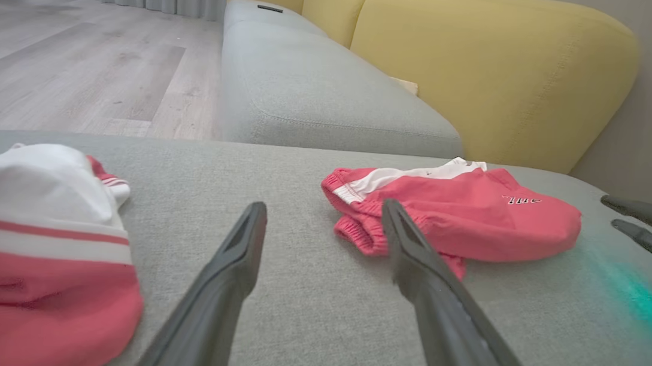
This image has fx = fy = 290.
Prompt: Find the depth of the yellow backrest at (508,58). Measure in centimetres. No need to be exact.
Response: Looks like 70 centimeters.

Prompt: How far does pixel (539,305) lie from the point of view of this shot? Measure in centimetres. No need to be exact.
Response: I'd say 23 centimeters.

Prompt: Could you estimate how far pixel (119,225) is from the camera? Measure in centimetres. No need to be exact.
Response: Approximately 16 centimeters.

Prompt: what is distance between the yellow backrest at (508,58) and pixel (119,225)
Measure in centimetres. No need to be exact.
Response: Close to 84 centimeters.

